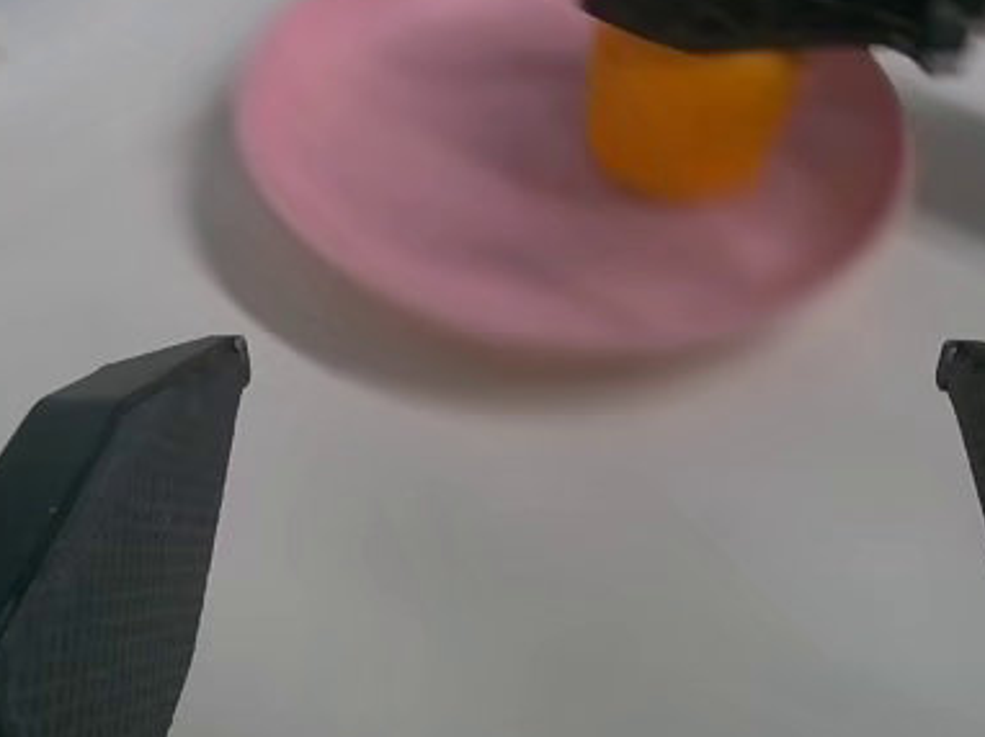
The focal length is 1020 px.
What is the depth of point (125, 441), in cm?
7.3
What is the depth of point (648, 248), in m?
0.290
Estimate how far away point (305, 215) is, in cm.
28.2
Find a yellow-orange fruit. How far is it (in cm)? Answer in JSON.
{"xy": [687, 119], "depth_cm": 27.4}
